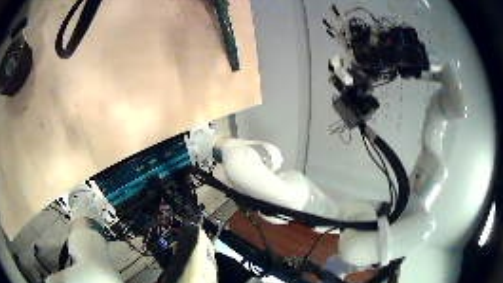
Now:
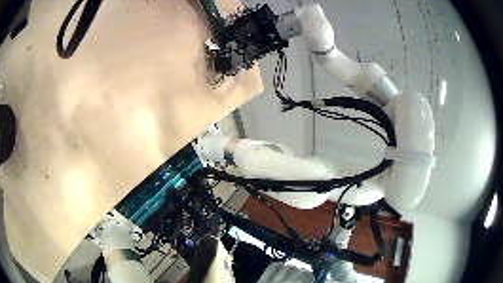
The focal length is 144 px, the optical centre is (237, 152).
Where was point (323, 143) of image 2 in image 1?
[314, 164]
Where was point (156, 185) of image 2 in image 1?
[140, 168]
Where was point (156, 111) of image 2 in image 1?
[156, 94]
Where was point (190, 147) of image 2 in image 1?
[181, 139]
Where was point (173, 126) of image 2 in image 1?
[168, 112]
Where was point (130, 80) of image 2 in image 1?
[139, 61]
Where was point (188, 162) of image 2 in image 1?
[177, 155]
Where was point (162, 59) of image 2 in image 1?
[171, 51]
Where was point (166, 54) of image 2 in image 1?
[176, 47]
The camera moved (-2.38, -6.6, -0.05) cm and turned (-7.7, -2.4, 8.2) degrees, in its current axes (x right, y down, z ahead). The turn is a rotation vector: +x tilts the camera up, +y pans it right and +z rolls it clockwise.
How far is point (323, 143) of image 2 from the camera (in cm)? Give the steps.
Same point in image 1: (314, 164)
Lens distortion: too large to triangulate
Depth ≈ 112.8 cm
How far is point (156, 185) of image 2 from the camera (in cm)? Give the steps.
Same point in image 1: (140, 168)
Lens distortion: too large to triangulate
Depth ≈ 41.8 cm
